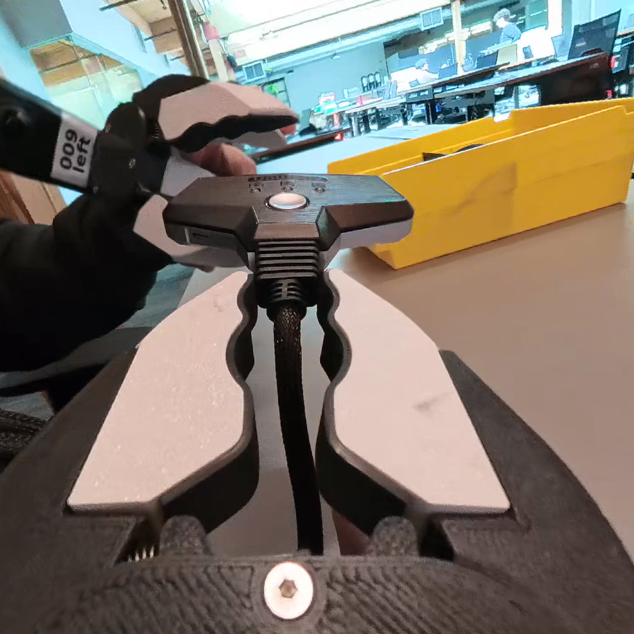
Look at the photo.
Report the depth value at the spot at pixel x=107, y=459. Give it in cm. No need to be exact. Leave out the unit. 7
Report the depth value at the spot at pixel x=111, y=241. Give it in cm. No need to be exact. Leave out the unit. 34
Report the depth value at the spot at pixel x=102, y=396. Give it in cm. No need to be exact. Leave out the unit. 8
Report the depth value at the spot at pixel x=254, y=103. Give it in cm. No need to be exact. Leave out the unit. 19
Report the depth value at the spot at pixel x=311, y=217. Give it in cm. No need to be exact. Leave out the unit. 15
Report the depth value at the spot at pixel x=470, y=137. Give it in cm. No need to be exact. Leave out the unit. 60
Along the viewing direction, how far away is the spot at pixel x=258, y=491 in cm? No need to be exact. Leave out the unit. 22
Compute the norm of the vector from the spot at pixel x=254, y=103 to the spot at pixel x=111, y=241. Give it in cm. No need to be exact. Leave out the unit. 21
